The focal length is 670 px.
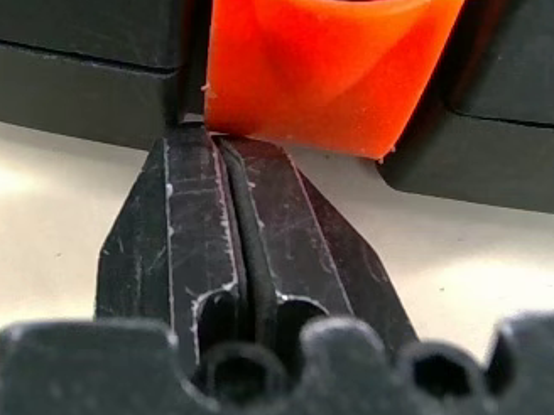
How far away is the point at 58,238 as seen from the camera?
0.338 ft

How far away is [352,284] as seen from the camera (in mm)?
66

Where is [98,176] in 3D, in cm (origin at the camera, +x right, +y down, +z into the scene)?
(-3.0, -0.5, 10.9)

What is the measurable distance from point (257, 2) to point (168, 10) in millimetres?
11

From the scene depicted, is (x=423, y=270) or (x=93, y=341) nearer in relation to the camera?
(x=93, y=341)

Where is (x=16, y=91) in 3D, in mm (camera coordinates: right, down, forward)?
(-40, -18, 98)

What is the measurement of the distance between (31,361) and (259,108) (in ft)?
0.151

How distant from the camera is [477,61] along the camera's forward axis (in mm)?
79

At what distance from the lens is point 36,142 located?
11.1 cm

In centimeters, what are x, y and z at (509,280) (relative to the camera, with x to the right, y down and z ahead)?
(3.5, 1.1, 11.1)

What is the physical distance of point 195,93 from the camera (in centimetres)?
9.1

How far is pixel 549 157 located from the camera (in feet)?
0.317

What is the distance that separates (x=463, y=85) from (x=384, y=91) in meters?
0.010

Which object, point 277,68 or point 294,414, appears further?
point 277,68

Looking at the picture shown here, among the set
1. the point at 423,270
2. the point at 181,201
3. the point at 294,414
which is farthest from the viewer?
the point at 423,270

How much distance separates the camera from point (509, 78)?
80 millimetres

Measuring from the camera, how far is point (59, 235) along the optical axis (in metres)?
0.103

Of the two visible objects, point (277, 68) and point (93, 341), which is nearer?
point (93, 341)

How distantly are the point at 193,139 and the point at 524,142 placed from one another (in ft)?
0.141

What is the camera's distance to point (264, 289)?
63 mm

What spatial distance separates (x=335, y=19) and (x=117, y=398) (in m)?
0.044

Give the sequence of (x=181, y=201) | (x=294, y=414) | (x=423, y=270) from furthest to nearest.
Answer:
(x=423, y=270)
(x=181, y=201)
(x=294, y=414)
